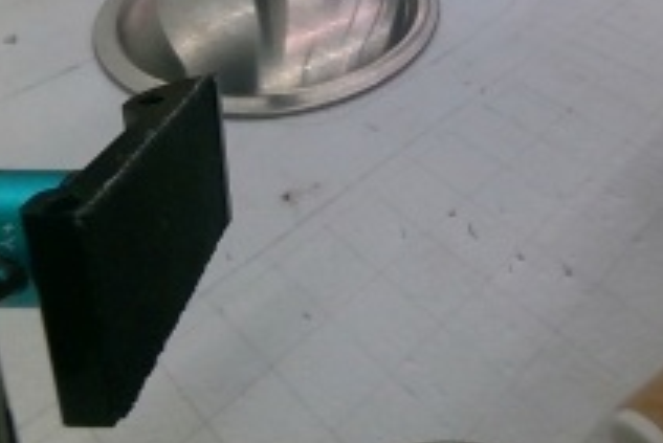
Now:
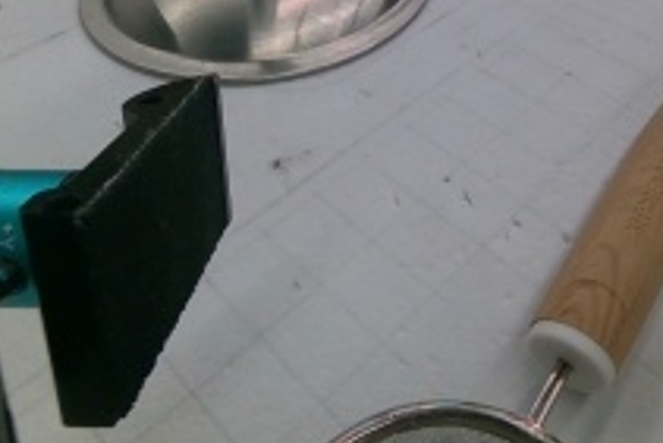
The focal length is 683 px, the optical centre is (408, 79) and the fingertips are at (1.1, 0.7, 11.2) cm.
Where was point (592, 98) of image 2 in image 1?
[593, 134]
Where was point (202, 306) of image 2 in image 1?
[215, 336]
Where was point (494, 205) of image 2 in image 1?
[498, 239]
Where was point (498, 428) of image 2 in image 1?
out of view
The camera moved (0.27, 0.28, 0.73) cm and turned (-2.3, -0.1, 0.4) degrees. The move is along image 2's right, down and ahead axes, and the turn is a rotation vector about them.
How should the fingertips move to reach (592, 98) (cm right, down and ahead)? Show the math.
Match in image 1: (593, 134)
Lens distortion: small
With the camera's turn undone = (593, 134) rotated by (2.3, 0.1, -0.4) degrees = (594, 105)
Disparity in y = 105 - 98 = 7 px, too small to triangulate
Depth: about 23.8 cm
Right of the camera = (x - centre x) * depth / focal length = (592 - 408) * 23.8 / 683 = 6.4 cm
Down from the camera = (y - centre y) * depth / focal length = (98 - 79) * 23.8 / 683 = 0.7 cm
From the fingertips = (right, down, depth) - fingertips = (6.4, 0.7, 23.8) - (1.1, 0.7, 11.2) = (5.3, 0.0, 12.6) cm
Between the fingers? no
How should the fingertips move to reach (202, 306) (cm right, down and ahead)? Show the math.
Match in image 1: (215, 336)
Lens distortion: small
With the camera's turn undone = (215, 336) rotated by (2.3, 0.1, -0.4) degrees = (221, 306)
Disparity in x = 221 - 202 = 19 px
Pixels from centre = 221 - 408 = -187 px
Depth = (focal length * move right - pixels from centre * move ahead) / disparity = (683 * 0.27 - (-187) * 0.73) / 19 = (184.41 - (-136.51)) / 19 = 320.92 / 19 = 16.9 cm
Right of the camera = (x - centre x) * depth / focal length = (202 - 408) * 16.9 / 683 = -5.1 cm
Down from the camera = (y - centre y) * depth / focal length = (306 - 79) * 16.9 / 683 = 5.6 cm
From the fingertips = (right, down, depth) - fingertips = (-5.1, 5.6, 16.9) - (1.1, 0.7, 11.2) = (-6.2, 4.9, 5.7) cm
Between the fingers? no
